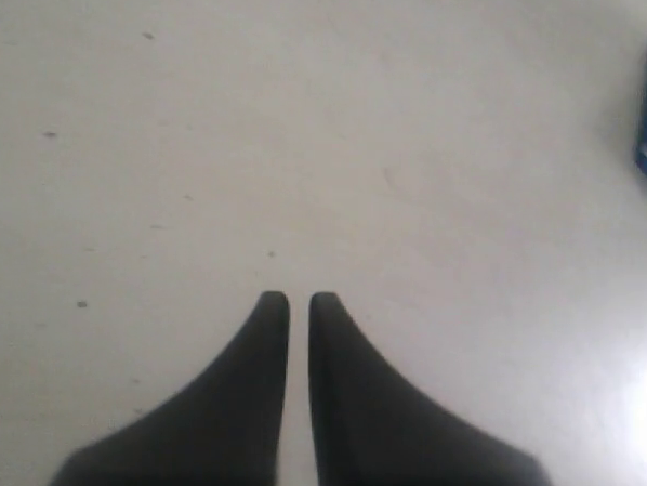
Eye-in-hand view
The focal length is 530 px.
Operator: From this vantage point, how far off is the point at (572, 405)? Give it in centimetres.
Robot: 28.9 cm
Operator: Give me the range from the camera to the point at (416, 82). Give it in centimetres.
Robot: 28.2 cm
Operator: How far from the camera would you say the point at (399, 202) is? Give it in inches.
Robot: 10.1 in
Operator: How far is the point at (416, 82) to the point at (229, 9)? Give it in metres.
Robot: 0.107 m
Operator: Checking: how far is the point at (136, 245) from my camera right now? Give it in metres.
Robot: 0.184 m
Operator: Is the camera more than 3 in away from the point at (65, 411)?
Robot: yes
